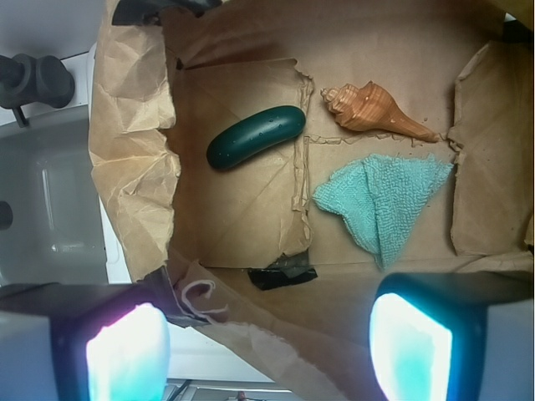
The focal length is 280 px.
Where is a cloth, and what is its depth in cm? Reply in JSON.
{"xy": [386, 198], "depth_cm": 16.9}
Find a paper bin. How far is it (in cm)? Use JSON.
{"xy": [133, 158], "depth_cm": 11.5}
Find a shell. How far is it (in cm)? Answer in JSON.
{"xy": [374, 109], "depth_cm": 16.7}
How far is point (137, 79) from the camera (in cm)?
10.2
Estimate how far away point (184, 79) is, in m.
0.203
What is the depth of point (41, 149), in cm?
26.6
